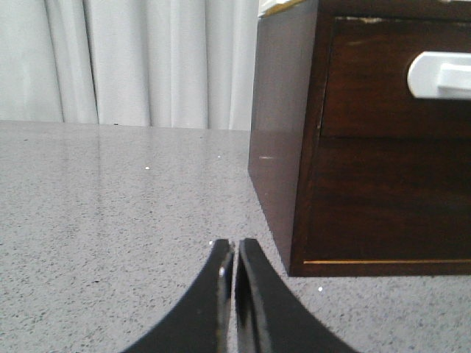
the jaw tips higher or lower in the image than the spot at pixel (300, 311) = higher
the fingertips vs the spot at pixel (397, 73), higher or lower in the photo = lower
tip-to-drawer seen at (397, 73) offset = right 11 cm, up 4 cm and forward 16 cm
